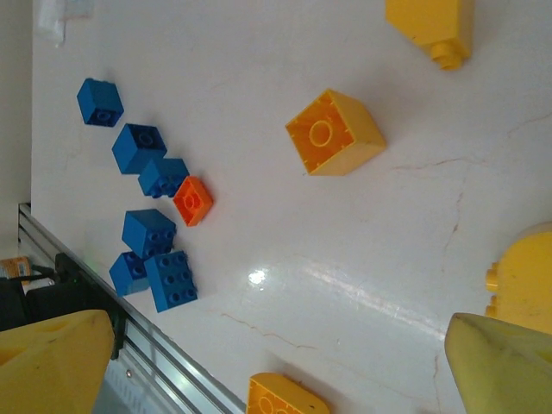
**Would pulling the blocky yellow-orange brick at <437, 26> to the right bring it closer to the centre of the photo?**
no

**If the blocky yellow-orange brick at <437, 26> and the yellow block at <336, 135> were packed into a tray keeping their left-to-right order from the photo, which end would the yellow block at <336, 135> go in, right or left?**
left

